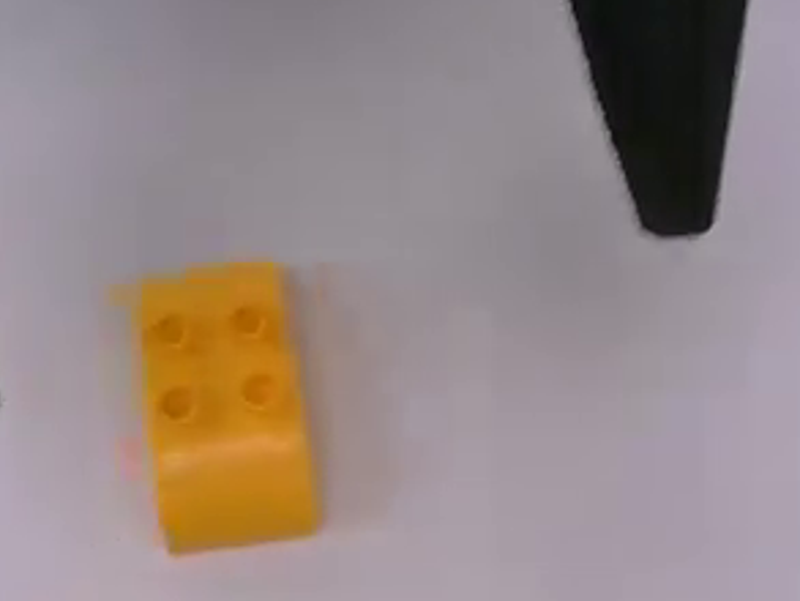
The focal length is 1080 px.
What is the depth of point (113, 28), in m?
0.272
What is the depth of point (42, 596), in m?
0.226
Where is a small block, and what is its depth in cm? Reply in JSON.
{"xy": [230, 405], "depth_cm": 21.2}
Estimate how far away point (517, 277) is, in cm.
24.1
